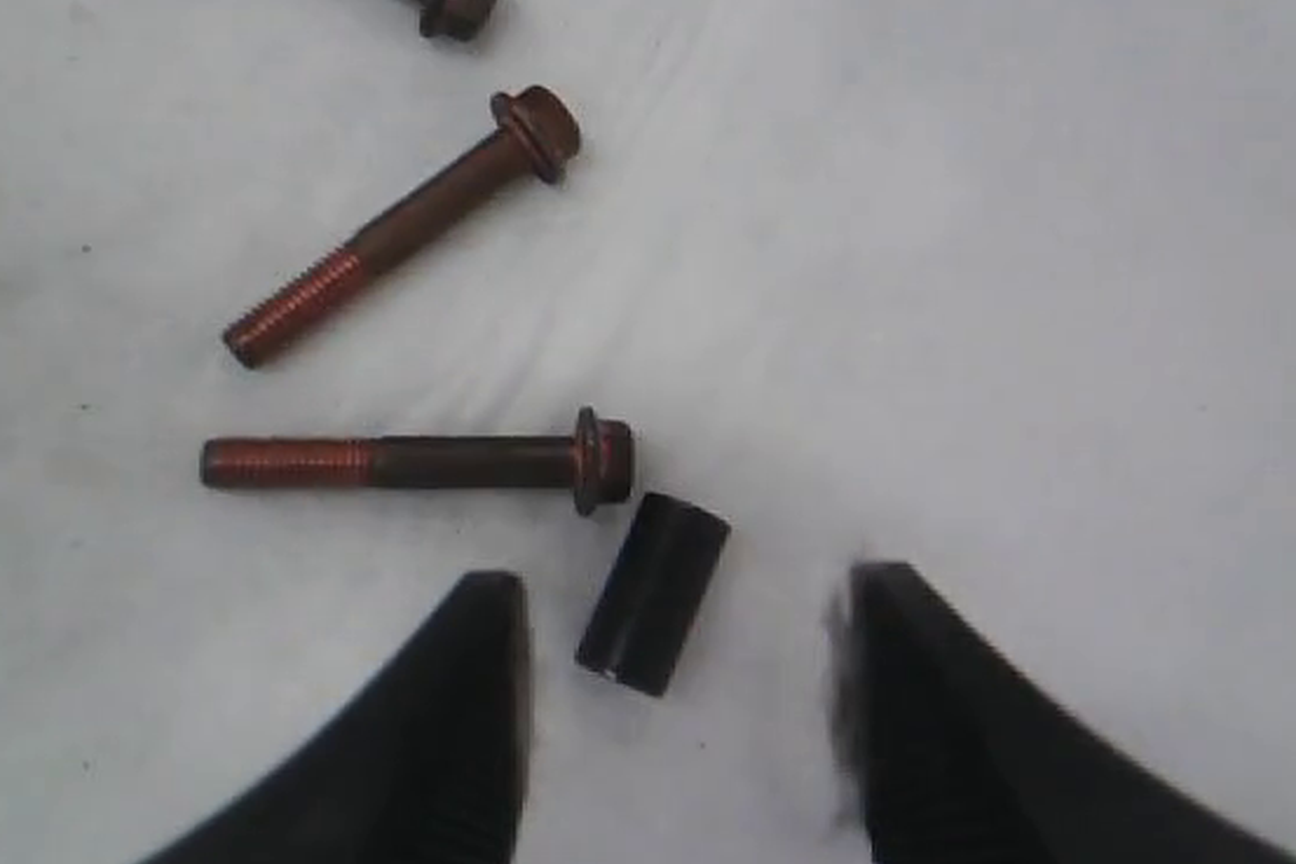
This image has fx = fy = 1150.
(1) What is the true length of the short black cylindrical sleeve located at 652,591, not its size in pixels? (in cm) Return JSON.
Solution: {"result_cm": 3.4}
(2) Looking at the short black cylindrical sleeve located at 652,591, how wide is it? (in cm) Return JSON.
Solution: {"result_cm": 1.7}
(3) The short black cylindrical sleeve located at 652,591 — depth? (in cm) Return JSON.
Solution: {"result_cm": 20.9}
